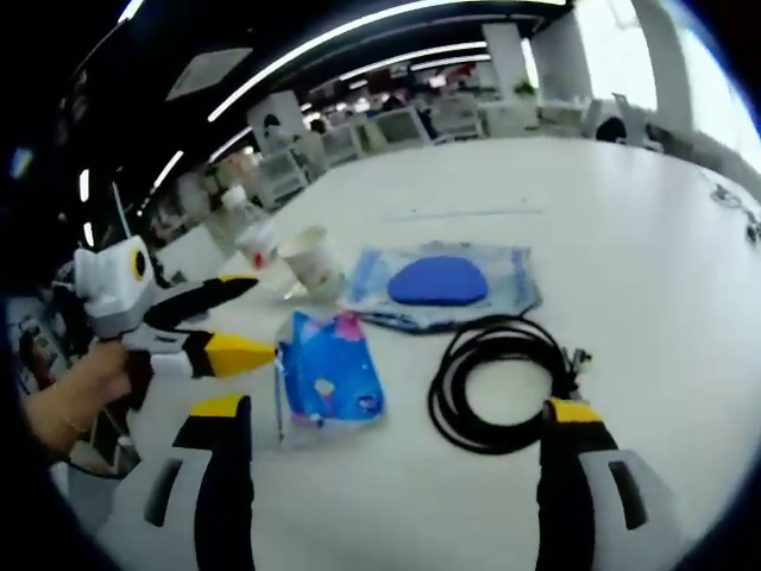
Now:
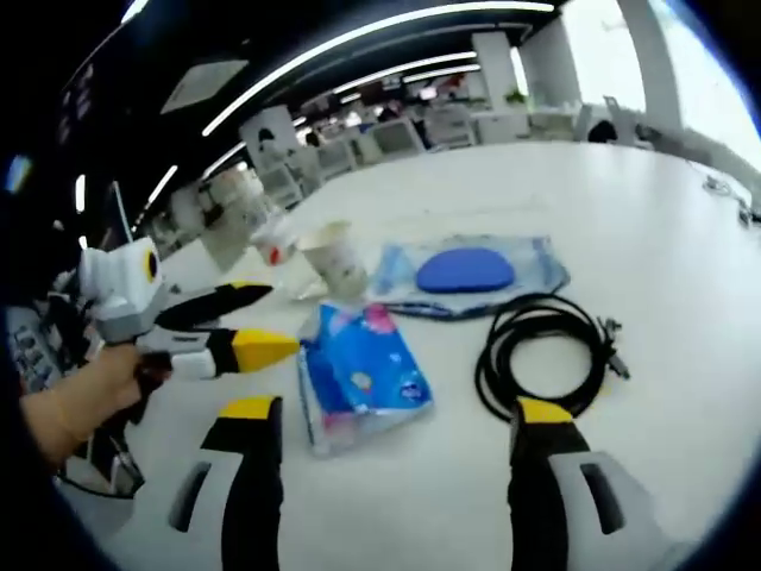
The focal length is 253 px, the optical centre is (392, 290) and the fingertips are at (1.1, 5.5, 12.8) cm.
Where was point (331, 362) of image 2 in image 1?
[298, 368]
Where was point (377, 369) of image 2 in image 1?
[340, 377]
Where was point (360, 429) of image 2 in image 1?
[321, 432]
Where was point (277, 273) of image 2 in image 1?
[261, 275]
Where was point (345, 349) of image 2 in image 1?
[313, 356]
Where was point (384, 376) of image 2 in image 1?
[346, 384]
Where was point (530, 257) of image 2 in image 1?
[506, 272]
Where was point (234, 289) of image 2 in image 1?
[222, 283]
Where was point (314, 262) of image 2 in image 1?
[293, 267]
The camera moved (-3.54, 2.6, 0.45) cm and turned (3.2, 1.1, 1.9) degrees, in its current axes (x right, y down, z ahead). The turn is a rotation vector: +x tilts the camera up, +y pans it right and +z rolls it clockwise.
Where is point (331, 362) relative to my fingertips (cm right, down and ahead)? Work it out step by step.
Match in image 1: (298, 368)
Lens distortion: too large to triangulate
Depth ≈ 19.9 cm
Right of the camera ≈ -5.0 cm
Down from the camera ≈ 6.0 cm
Offset = (right, down, depth) − fingertips = (-5.0, 6.0, 19.9) − (1.1, 5.5, 12.8) = (-6.1, 0.5, 7.1) cm
Between the fingers? no
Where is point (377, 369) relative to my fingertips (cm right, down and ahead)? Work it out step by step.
Match in image 1: (340, 377)
Lens distortion: too large to triangulate
Depth ≈ 20.7 cm
Right of the camera ≈ -1.2 cm
Down from the camera ≈ 6.7 cm
Offset = (right, down, depth) − fingertips = (-1.2, 6.7, 20.7) − (1.1, 5.5, 12.8) = (-2.3, 1.2, 7.9) cm
Between the fingers? no
